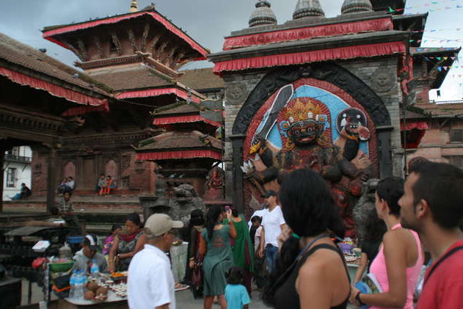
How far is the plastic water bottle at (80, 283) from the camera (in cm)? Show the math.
Edges: (82, 270), (78, 298)
True size: about 36.1 cm
Apparent size = sqrt((82 - 78)^2 + (298 - 270)^2) = 28 px
Focal length: about 370 px
Distance = focal length * true size / apparent size = 370 * 36.1 / 28 = 477.0 cm
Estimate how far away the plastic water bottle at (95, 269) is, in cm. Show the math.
Edges: (94, 260), (94, 276)
True size: about 22.8 cm
Apparent size = 276 - 260 = 16 px
Distance = focal length * true size / apparent size = 370 * 22.8 / 16 = 527.2 cm
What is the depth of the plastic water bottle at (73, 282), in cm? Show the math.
Edges: (74, 270), (71, 298)
True size: about 35.8 cm
Apparent size = sqrt((74 - 71)^2 + (298 - 270)^2) = 28 px
Distance = focal length * true size / apparent size = 370 * 35.8 / 28 = 473.1 cm
